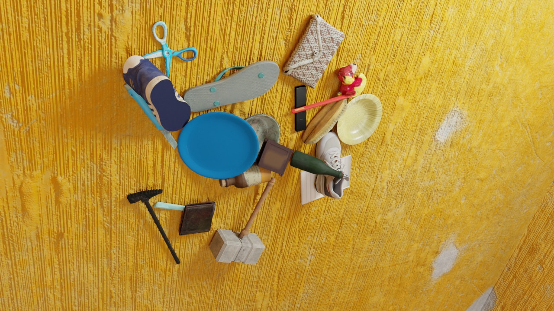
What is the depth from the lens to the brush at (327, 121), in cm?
126.8
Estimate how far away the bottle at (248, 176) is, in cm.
121.8
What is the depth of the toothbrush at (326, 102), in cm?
121.7
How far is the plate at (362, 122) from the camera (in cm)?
134.2
